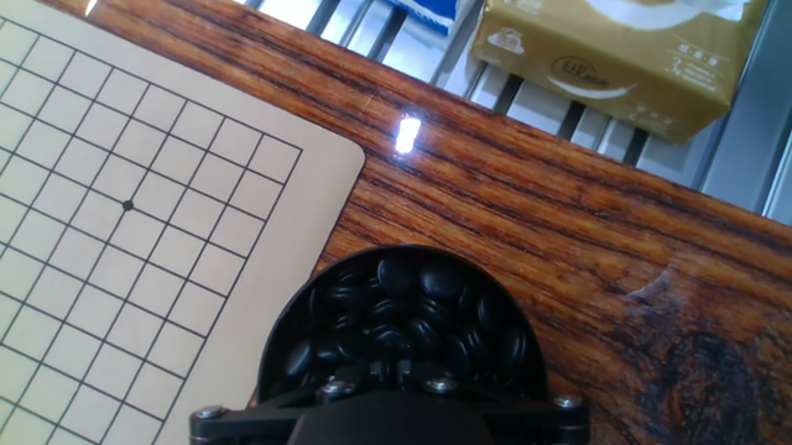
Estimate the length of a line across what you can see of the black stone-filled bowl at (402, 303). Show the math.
Physical size ≈ 11.4 cm
Edges: (275, 324), (528, 322)
Size in pixels = √((528 − 275)² + (324 − 322)²) = 253 px
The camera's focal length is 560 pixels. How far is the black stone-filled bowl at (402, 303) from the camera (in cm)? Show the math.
Distance = focal length × physical size ÷ size in pixels = 560 × 11.4 ÷ 253 = 25.2 cm
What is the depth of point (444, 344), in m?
0.257
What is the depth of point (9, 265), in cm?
29.5
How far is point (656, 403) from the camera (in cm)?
29.5
